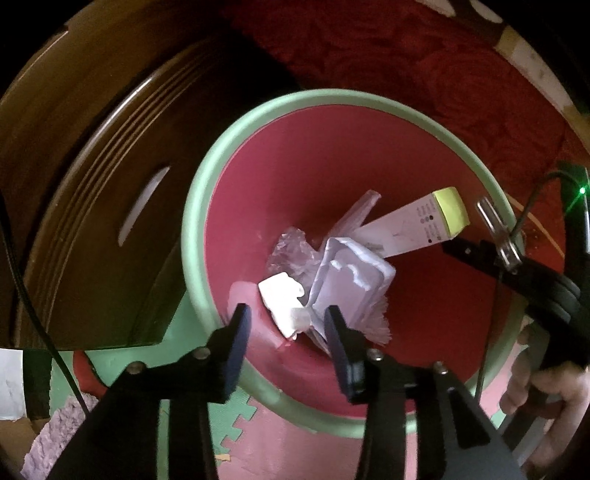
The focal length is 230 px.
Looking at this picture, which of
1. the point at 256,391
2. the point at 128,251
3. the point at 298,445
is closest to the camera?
the point at 256,391

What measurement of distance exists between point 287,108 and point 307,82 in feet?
0.402

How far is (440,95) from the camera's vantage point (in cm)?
15.2

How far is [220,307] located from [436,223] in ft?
0.574

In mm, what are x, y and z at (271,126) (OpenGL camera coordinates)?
(-12, 94, -152)

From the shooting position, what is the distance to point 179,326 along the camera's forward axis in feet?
1.184

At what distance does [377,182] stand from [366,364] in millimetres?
192

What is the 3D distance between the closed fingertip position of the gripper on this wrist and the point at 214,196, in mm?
83

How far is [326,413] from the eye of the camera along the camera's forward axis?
0.103m

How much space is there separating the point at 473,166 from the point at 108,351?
2.225 ft

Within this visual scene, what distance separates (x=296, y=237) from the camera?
0.836ft

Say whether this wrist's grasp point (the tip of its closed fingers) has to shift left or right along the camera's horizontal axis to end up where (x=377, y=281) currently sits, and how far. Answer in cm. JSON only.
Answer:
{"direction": "right", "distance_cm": 8.3}

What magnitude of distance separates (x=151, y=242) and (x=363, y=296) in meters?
0.251

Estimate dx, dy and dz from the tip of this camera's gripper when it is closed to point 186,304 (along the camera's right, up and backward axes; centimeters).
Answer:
(-18.0, -6.0, -24.0)

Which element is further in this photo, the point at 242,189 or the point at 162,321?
the point at 162,321

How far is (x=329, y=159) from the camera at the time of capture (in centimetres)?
20.0

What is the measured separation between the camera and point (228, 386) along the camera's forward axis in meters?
0.072

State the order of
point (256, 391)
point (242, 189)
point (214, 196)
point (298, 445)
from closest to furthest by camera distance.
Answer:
point (256, 391)
point (214, 196)
point (242, 189)
point (298, 445)

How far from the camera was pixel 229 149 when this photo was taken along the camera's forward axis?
0.134 metres

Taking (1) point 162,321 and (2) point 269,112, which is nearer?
(2) point 269,112

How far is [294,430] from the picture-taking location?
11.68 inches

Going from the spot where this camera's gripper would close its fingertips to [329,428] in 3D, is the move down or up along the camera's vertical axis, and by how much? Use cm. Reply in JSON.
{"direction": "down", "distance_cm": 6.5}

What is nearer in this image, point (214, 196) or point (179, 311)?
point (214, 196)

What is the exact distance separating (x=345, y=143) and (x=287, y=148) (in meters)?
0.056

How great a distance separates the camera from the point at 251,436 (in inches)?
11.70

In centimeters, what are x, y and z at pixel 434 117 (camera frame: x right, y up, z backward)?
(16.4, 14.9, -18.0)

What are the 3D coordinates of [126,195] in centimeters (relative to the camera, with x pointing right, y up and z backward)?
(-16.1, 5.6, -18.0)
